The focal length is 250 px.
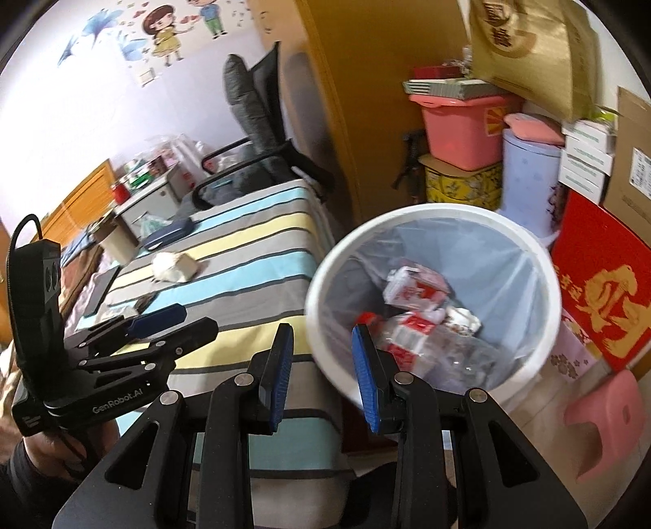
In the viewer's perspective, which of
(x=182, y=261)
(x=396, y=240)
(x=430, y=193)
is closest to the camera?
(x=396, y=240)

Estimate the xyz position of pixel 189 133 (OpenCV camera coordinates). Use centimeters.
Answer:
(-70.6, -74.4, 108.6)

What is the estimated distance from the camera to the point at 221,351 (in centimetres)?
24.0

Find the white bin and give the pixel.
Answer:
[529,260]

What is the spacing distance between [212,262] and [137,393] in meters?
0.299

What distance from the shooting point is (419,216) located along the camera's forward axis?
28.5 cm

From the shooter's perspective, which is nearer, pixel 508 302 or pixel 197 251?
pixel 508 302

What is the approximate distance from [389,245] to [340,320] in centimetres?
11.3

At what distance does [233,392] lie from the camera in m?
0.069

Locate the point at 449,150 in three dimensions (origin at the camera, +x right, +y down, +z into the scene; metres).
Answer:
(0.362, -0.328, 0.567)

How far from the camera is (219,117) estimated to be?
1.092 meters

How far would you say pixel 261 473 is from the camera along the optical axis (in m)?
0.141

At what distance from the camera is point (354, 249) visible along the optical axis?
0.957ft

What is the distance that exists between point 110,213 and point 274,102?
496mm

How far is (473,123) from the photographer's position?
1.478 ft

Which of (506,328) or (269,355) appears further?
(506,328)

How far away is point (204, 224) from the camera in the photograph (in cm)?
49.4

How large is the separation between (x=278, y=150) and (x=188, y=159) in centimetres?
74.5
